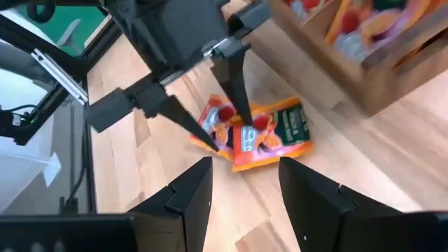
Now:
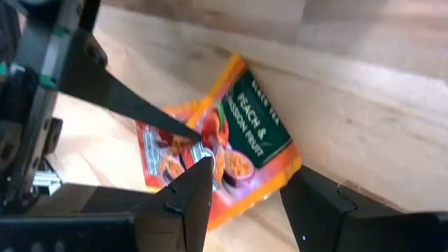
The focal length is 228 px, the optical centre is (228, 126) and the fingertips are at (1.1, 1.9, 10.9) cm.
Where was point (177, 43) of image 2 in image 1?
[267, 80]
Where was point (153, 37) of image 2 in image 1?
[256, 70]
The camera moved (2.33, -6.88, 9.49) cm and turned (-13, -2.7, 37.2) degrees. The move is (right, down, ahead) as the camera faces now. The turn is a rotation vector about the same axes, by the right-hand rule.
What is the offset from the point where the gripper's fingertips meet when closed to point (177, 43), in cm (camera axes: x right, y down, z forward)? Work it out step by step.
Same point in image 1: (267, 80)
Lens distortion: small
Without the rotation = (267, 80) rotated by (13, 2.7, -37.2) degrees = (225, 6)
Shift in x = 225 − 177 = 48 px
Pixels from centre = 225 − 228 = -3 px
Depth = (focal length × move right − pixels from centre × move ahead) / shift = (228 × 2.33 − (-3) × 9.49) / 48 = (531.24 − (-28.47)) / 48 = 559.71 / 48 = 11.7 cm
Right of the camera = (x − centre x) × depth / focal length = (177 − 228) × 11.7 / 228 = -2.6 cm
Down from the camera = (y − centre y) × depth / focal length = (43 − 126) × 11.7 / 228 = -4.3 cm
Offset = (right, down, depth) − fingertips = (-2.6, -4.3, 11.7) − (1.1, 1.9, 10.9) = (-3.7, -6.2, 0.8) cm
Between the fingers? no
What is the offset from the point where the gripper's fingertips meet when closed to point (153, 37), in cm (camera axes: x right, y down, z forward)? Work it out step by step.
Same point in image 1: (256, 70)
Lens distortion: small
Without the rotation = (256, 70) rotated by (13, 2.7, -37.2) degrees = (209, 4)
Shift in x = 209 − 153 = 56 px
Pixels from centre = 209 − 228 = -19 px
Depth = (focal length × move right − pixels from centre × move ahead) / shift = (228 × 2.33 − (-19) × 9.49) / 56 = (531.24 − (-180.31)) / 56 = 711.55 / 56 = 12.7 cm
Right of the camera = (x − centre x) × depth / focal length = (153 − 228) × 12.7 / 228 = -4.2 cm
Down from the camera = (y − centre y) × depth / focal length = (37 − 126) × 12.7 / 228 = -5.0 cm
Offset = (right, down, depth) − fingertips = (-4.2, -5.0, 12.7) − (1.1, 1.9, 10.9) = (-5.3, -6.9, 1.8) cm
Between the fingers? no
